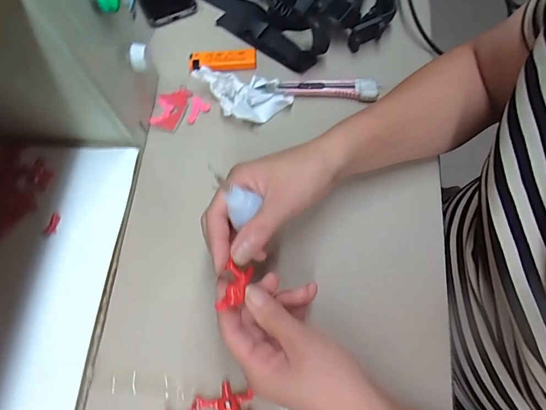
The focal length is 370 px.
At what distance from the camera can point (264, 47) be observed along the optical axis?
44.9cm

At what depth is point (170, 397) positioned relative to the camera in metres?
0.313

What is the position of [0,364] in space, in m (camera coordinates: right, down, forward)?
(-0.240, 0.141, 0.323)

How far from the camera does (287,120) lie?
1.372 feet

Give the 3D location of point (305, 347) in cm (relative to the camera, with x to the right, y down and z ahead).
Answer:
(2.2, 9.6, 24.7)

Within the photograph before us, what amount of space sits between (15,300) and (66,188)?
0.382 ft

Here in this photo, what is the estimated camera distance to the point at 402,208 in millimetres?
376

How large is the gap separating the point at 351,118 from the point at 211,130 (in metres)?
0.163

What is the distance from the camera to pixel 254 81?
42.2cm

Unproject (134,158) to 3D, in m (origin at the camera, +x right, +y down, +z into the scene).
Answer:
(-0.145, -0.048, 0.383)

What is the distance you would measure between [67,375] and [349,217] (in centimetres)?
29.7

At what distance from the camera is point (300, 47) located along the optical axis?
0.447 meters

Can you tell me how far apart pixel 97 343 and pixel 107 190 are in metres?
0.149

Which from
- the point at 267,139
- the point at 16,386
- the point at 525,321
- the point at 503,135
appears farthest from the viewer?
the point at 267,139

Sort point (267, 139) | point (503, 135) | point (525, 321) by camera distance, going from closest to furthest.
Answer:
1. point (525, 321)
2. point (503, 135)
3. point (267, 139)

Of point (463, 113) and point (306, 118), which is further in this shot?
point (306, 118)

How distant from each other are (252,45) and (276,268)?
27.9 centimetres

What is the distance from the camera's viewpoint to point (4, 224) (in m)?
0.364

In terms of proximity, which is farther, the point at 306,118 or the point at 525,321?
the point at 306,118

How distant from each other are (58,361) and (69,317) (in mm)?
38

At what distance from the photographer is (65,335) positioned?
0.339m

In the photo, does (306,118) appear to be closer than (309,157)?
No

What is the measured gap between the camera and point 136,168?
0.383 metres
